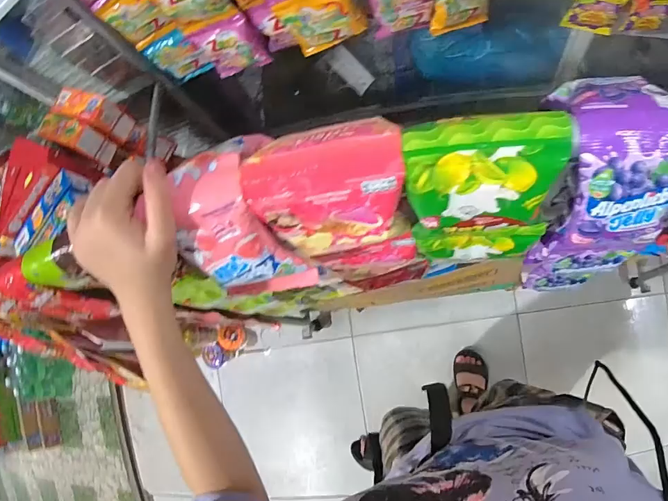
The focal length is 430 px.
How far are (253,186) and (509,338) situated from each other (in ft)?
3.55

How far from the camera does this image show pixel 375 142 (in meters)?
0.22

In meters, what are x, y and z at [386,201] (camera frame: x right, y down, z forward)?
(0.029, -0.027, 0.237)

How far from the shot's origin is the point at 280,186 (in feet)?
0.77

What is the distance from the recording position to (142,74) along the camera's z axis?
663 mm

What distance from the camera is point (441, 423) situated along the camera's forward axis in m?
0.40

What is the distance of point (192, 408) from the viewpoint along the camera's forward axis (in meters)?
0.28

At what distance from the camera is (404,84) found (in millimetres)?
904

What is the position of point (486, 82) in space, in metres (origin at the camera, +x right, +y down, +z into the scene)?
(0.294, -0.364, 0.811)

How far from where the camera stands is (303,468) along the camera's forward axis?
1248mm

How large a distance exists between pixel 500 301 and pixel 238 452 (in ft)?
3.41

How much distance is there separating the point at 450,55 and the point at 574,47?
259 millimetres

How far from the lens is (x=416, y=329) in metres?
1.23

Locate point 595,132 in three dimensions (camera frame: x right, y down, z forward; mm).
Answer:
(132, -68, 189)

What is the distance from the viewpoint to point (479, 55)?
79.2 centimetres
